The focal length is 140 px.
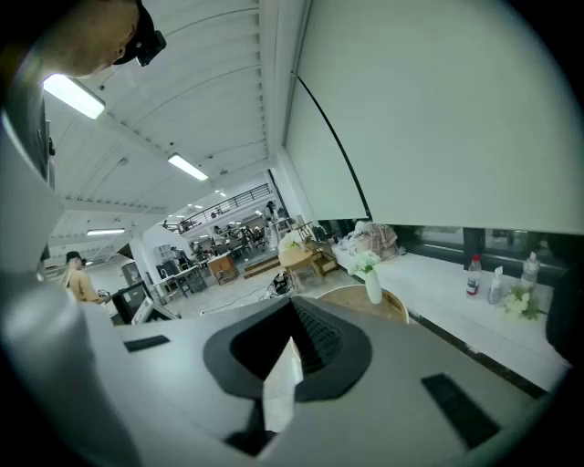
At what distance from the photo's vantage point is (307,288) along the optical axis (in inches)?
74.87

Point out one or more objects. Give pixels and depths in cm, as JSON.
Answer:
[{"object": "vase", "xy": [373, 287], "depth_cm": 57.1}]

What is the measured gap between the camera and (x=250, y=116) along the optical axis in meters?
1.960

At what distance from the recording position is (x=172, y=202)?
11.043 ft

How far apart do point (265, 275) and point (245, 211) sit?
2459mm

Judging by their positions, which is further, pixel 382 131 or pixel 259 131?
pixel 259 131

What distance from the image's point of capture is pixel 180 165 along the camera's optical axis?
72.43 inches

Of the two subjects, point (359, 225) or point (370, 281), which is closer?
point (370, 281)

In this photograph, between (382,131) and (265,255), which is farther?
(265,255)

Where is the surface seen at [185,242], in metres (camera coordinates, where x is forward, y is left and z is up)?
(4.233, 3.750, -0.460)

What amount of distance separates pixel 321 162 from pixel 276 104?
1152 millimetres

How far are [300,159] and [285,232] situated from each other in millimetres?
2375

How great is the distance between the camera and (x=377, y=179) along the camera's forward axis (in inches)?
36.79

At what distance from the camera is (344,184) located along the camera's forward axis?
140.1 cm

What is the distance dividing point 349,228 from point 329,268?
68.7 centimetres

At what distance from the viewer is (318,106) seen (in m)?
1.153

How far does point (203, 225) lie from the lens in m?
4.282

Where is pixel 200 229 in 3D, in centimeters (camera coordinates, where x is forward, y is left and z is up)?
(426.5, 311.3, -0.3)
